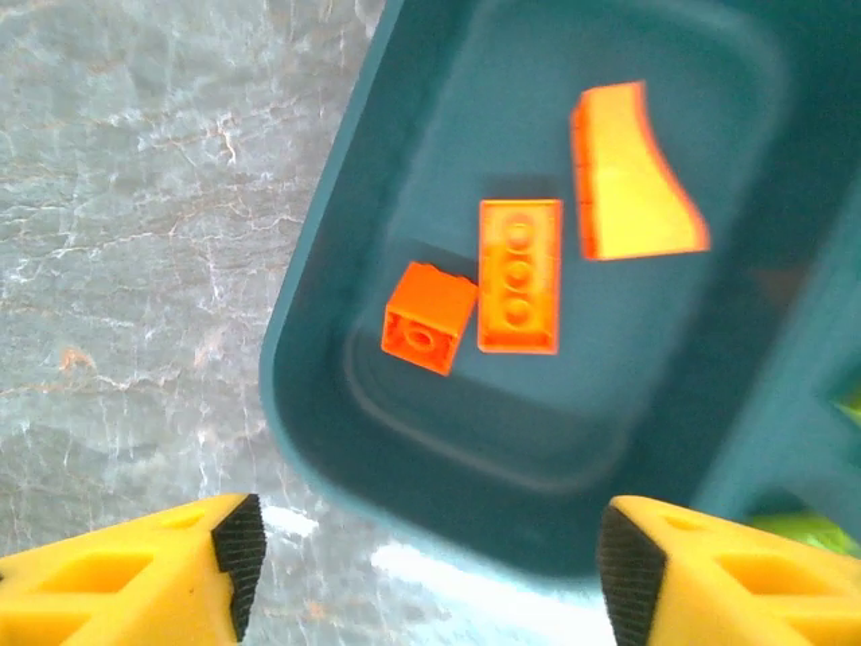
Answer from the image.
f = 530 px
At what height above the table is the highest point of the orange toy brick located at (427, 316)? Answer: About 3.3 centimetres.
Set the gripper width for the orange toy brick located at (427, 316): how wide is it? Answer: About 3.3 centimetres.
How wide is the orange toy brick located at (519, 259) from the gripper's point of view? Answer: About 3.3 centimetres.
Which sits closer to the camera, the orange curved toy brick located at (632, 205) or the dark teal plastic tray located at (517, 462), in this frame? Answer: The orange curved toy brick.
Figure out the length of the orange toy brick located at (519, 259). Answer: About 6.4 centimetres.
